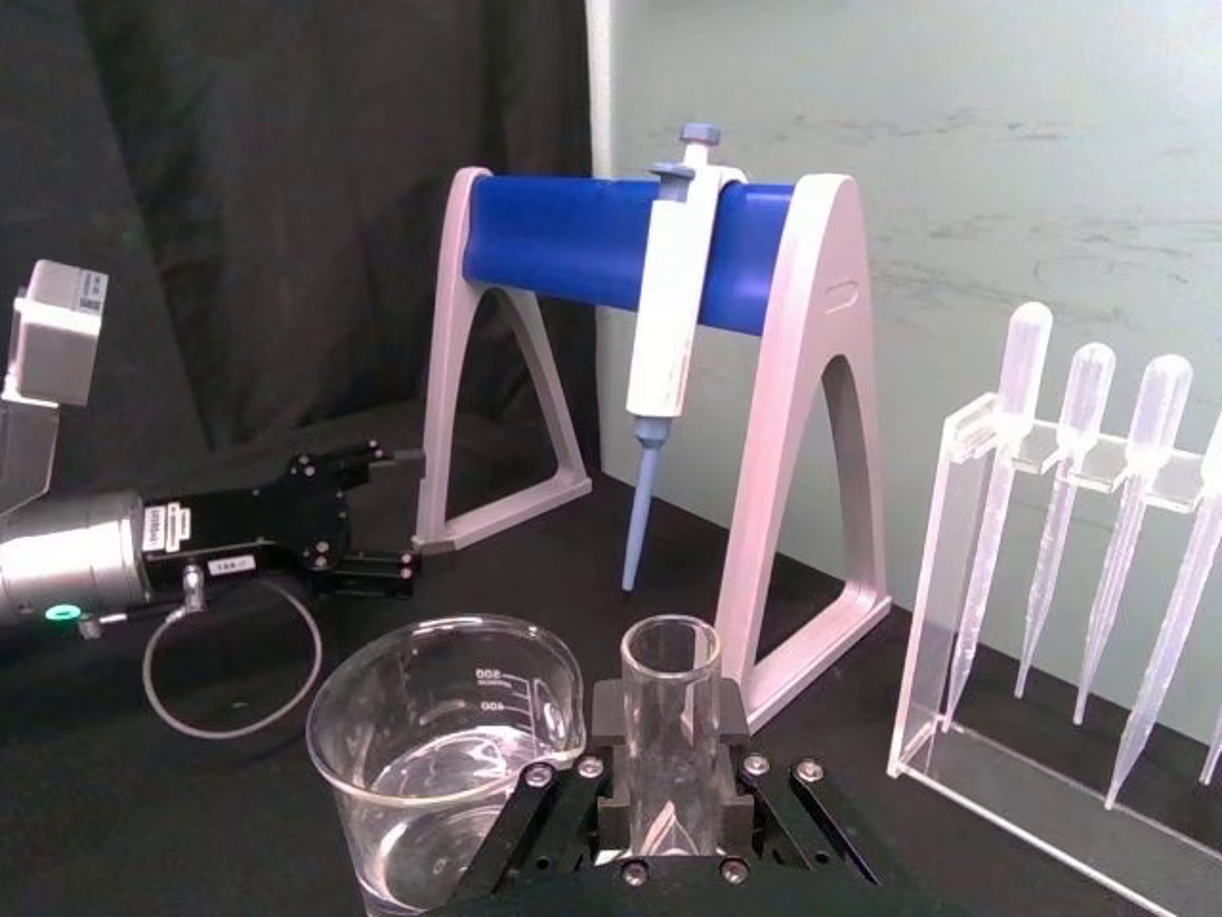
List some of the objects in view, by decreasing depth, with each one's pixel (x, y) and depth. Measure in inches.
1. white and blue pipette: [684, 211]; 13.7 in
2. blue and white pipette stand: [783, 266]; 13.2 in
3. clear acrylic rack: [1144, 860]; 12.5 in
4. clear glass beaker: [424, 734]; 12.3 in
5. white and blue pipette: [1030, 329]; 10.9 in
6. white and blue pipette: [1093, 367]; 10.4 in
7. white and blue pipette: [1158, 413]; 10.0 in
8. clear glass beaker: [694, 810]; 4.6 in

